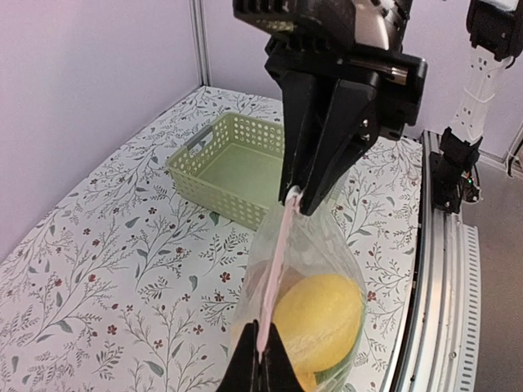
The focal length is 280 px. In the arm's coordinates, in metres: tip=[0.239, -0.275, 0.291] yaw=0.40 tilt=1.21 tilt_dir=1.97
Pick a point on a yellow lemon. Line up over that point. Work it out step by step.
Yellow lemon: pixel (316, 318)
Spot straight below the gripper: (259, 386)
Offset right in the picture ≈ 0.039 m
Offset up in the picture ≈ 0.031 m
Picture right, in the arm's axes = (cos(yaw), sin(yaw)) = (cos(0.40), sin(0.40)) = (0.921, 0.389)
Picture up, in the arm's axes = (-sin(yaw), cos(yaw)) = (-0.389, 0.921)
Move = offset right × picture right + offset up × picture up = 0.039 × (0.921, 0.389) + 0.031 × (-0.389, 0.921) = (0.024, 0.044) m
Target = tip + move = (0.239, -0.275) + (0.024, 0.044) = (0.263, -0.231) m
Distance to move = √(0.024² + 0.044²) = 0.050 m
Lined up already (within 0.02 m)? 0.050 ≥ 0.02, so no
